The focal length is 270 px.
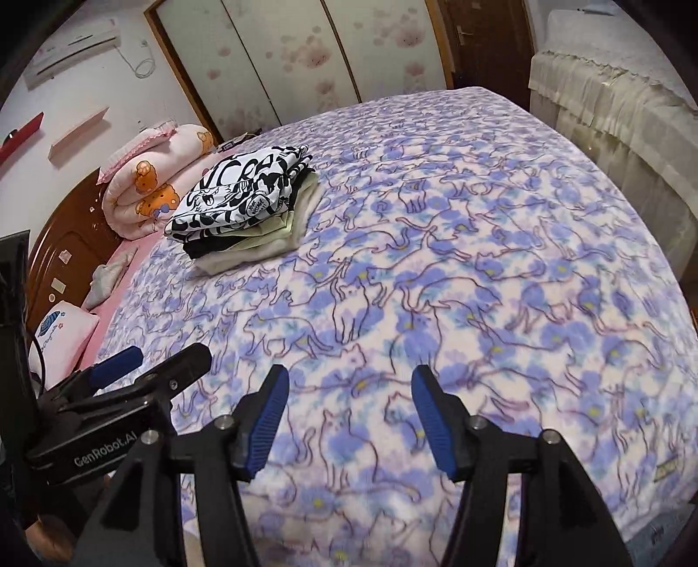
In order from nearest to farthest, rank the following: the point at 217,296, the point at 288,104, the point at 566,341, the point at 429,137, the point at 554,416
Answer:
the point at 554,416
the point at 566,341
the point at 217,296
the point at 429,137
the point at 288,104

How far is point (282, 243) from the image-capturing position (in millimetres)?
472

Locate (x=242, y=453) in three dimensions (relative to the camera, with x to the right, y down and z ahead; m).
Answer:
(-0.034, 0.048, 0.069)

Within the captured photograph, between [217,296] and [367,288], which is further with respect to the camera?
[217,296]

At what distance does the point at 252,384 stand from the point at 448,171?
20.82 inches

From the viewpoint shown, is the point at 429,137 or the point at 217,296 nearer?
the point at 217,296

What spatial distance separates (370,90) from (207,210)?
203.3cm

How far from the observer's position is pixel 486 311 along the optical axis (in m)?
0.303

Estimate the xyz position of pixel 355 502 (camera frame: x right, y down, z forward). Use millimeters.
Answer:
(5, 205, 216)

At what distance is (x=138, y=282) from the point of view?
67.0 cm

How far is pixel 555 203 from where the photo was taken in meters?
0.351

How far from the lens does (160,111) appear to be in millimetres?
1524

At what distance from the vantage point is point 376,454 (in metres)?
0.242

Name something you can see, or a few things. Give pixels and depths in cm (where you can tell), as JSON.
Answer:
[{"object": "pink pillow", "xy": [65, 336]}, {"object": "blanket", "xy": [480, 261], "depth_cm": 34.6}, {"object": "wooden headboard", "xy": [65, 248]}]

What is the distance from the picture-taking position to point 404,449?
9.34 inches

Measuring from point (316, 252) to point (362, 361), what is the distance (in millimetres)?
223

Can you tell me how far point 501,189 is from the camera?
409mm

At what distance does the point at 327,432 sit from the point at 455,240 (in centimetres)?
32.3
